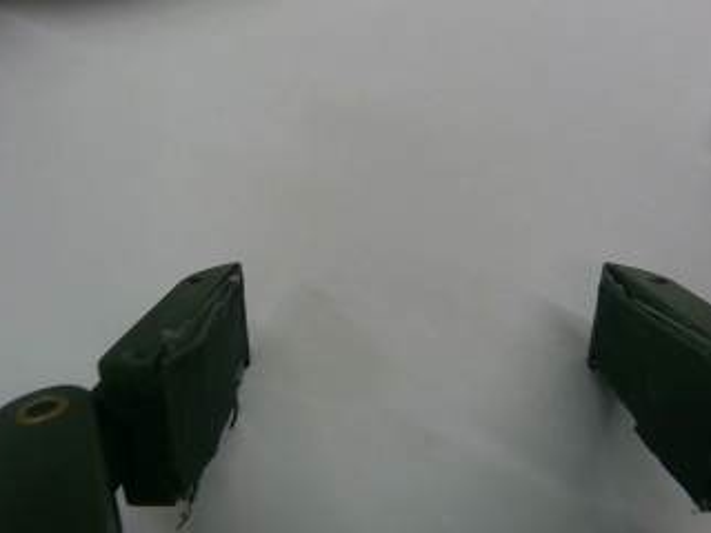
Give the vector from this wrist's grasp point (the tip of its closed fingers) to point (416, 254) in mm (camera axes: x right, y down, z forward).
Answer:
(1, -9, 6)

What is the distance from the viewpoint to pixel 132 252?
0.403 feet

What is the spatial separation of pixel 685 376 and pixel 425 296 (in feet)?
0.19

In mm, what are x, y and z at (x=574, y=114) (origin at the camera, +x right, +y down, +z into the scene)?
(64, -45, 138)

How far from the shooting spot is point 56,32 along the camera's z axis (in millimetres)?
165

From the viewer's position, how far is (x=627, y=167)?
12.8 centimetres

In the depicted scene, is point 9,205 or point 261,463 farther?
point 9,205

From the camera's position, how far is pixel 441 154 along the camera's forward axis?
0.436ft

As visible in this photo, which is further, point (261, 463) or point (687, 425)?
point (261, 463)

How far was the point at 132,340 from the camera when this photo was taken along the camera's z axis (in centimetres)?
6.6

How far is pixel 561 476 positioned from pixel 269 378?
6.3 centimetres

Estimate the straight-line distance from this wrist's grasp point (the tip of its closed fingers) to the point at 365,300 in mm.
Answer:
12

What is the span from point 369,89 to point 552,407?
0.10 metres

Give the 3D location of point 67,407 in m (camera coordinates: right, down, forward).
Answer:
(-0.036, 0.018, 0.062)

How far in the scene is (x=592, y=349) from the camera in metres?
0.10

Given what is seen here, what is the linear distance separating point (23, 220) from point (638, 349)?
14.4 cm

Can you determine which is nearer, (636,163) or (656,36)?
(636,163)

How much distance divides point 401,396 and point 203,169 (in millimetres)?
81

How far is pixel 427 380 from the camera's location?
0.10 metres

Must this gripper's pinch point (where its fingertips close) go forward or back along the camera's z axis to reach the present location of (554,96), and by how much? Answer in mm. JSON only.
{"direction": "forward", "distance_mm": 29}

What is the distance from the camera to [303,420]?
0.333ft

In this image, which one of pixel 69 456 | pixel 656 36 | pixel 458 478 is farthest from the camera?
pixel 656 36

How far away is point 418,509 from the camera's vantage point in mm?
93

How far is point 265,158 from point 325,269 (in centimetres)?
3.9

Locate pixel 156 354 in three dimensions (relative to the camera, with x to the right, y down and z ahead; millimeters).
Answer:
(-25, 11, 63)

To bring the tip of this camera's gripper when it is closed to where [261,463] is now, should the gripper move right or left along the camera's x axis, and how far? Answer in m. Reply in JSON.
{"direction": "left", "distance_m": 0.033}

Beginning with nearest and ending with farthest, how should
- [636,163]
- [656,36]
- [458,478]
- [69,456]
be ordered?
[69,456] < [458,478] < [636,163] < [656,36]
